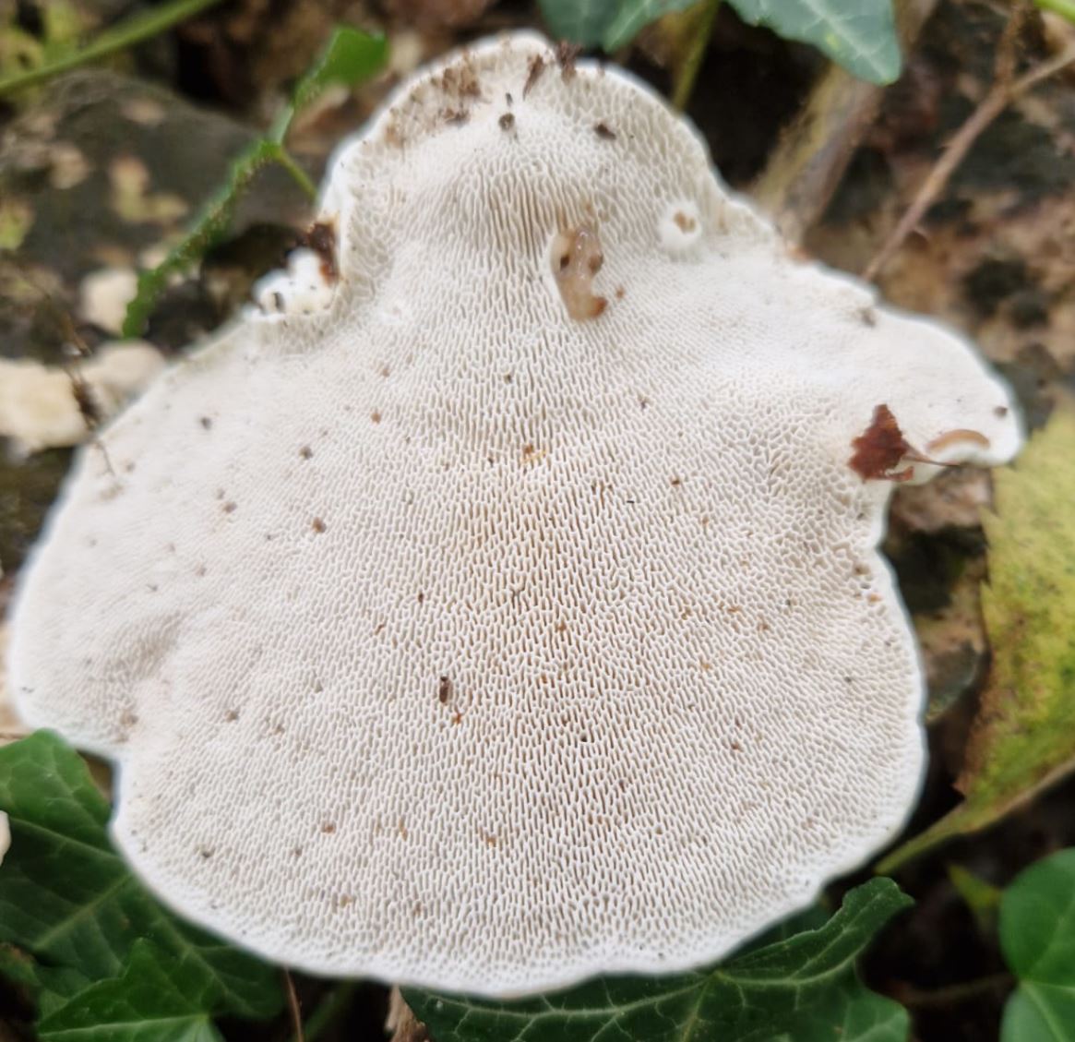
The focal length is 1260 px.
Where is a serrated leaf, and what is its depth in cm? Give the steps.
Location: (220, 209)
Opposite edges: (123, 333), (368, 34)
Span in pixels = sqrt((368 - 123)^2 + (333 - 34)^2) = 387 px
True span: about 5.9 cm
Distance = focal length * true span / span in pixels = 1260 * 5.9 / 387 = 19.2 cm
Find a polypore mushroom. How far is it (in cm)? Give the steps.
Location: (507, 561)
Opposite edges: (191, 916), (779, 238)
Span in pixels = sqrt((779 - 191)^2 + (916 - 238)^2) = 897 px
True span: about 11.2 cm
Distance = focal length * true span / span in pixels = 1260 * 11.2 / 897 = 15.7 cm
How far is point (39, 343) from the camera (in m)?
0.207
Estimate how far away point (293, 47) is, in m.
0.251
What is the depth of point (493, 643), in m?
0.150
